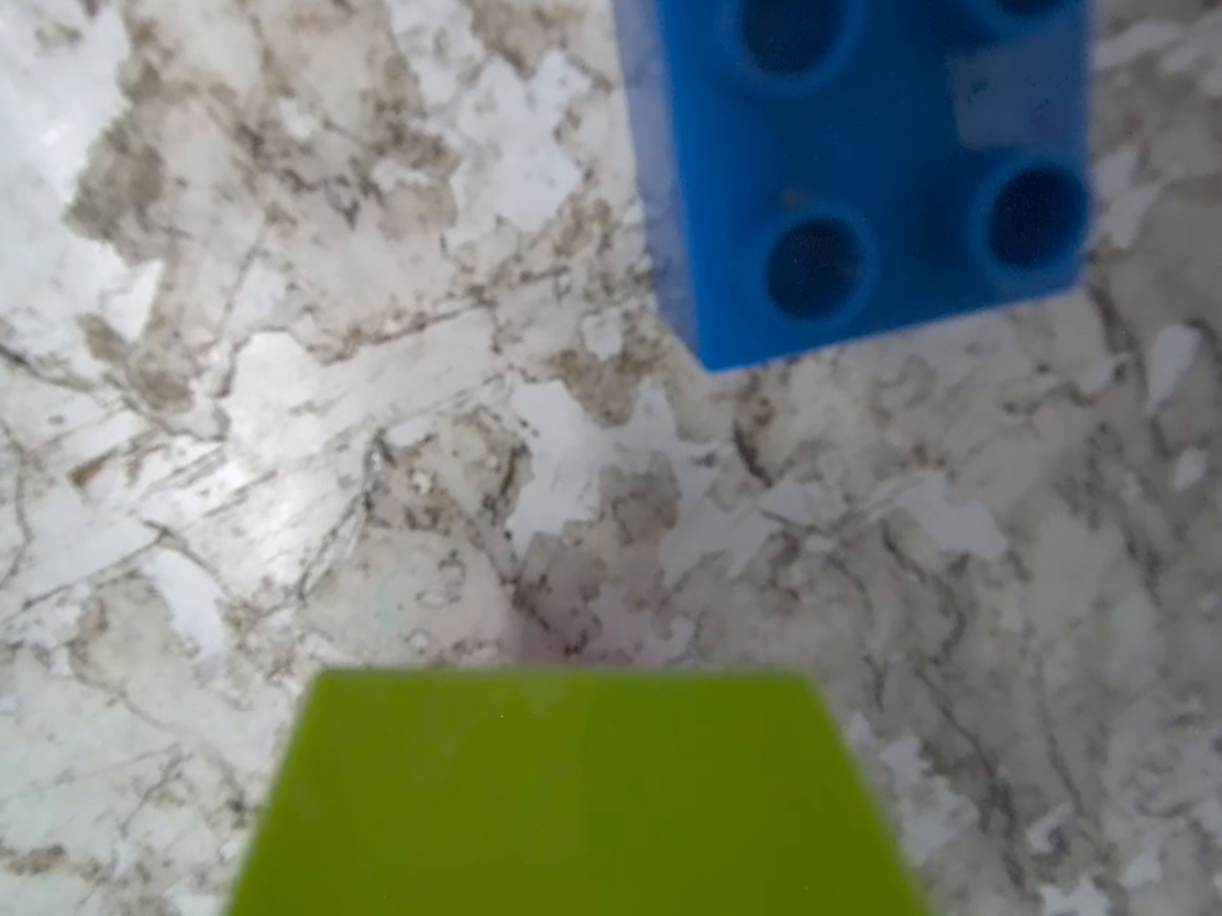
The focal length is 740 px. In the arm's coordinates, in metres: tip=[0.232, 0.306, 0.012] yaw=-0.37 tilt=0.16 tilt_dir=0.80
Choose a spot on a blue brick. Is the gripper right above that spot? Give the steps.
Blue brick: at (852, 28)
Spot straight below the gripper: (526, 795)
Offset right in the image ~ 0.019 m
Offset up in the image ~ 0.086 m
Image right, in the arm's axes = (cos(yaw), sin(yaw)) = (cos(-0.37), sin(-0.37)) = (0.932, -0.362)
Image up, in the arm's axes = (-sin(yaw), cos(yaw)) = (0.362, 0.932)
Move = offset right * image right + offset up * image up = 0.019 * (0.932, -0.362) + 0.086 * (0.362, 0.932) = (0.049, 0.073) m
Goal = tip + move = (0.232, 0.306) + (0.049, 0.073) = (0.281, 0.379) m
Length of the move = sqrt(0.049**2 + 0.073**2) = 0.088 m
Lined up (within 0.02 m)? 0.088 >= 0.02, so no
